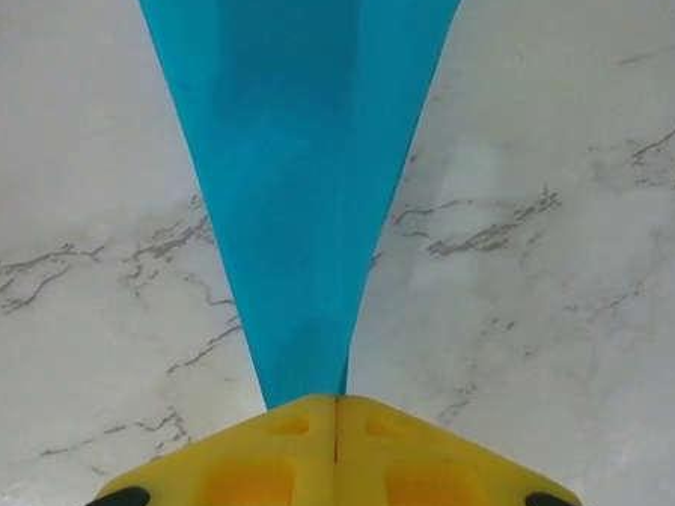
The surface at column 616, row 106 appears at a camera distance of 12.7 cm.
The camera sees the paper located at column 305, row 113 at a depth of 11.9 cm.
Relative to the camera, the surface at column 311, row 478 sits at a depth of 6.6 cm.
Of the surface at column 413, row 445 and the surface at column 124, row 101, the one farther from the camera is the surface at column 124, row 101.
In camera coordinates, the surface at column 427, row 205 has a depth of 12.2 cm.
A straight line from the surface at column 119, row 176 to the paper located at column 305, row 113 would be 3.9 cm long.
